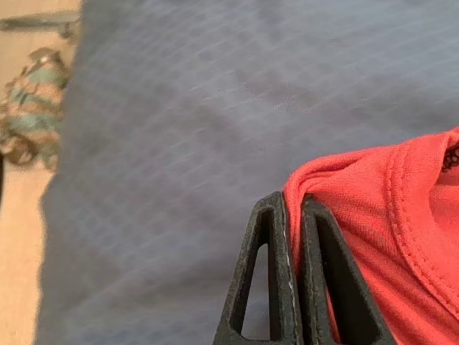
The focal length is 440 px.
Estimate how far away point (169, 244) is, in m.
0.156
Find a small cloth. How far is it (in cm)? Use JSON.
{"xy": [27, 114], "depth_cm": 85.4}
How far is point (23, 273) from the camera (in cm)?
85.3
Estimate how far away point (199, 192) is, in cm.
15.8
